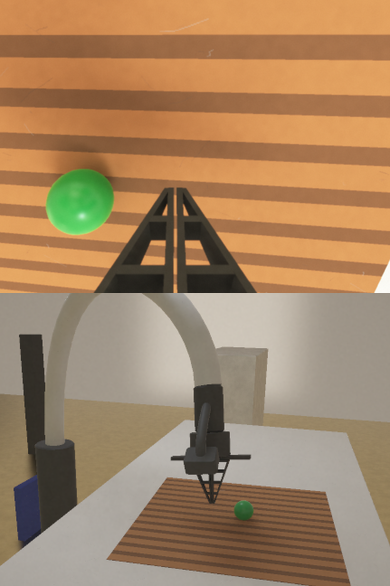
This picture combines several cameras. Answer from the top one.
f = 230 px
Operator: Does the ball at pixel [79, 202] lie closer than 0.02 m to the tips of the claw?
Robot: no
